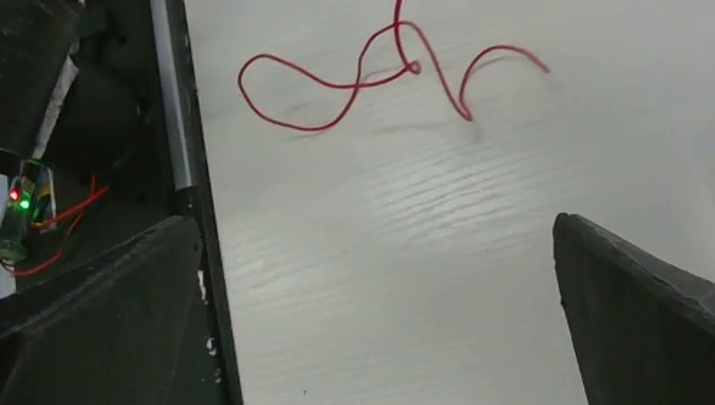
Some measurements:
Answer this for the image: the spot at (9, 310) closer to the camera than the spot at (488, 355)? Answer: yep
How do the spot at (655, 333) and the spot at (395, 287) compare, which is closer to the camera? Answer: the spot at (655, 333)
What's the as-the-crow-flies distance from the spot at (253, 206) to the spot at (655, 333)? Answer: around 0.261m
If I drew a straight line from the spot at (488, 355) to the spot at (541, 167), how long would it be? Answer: around 0.091m
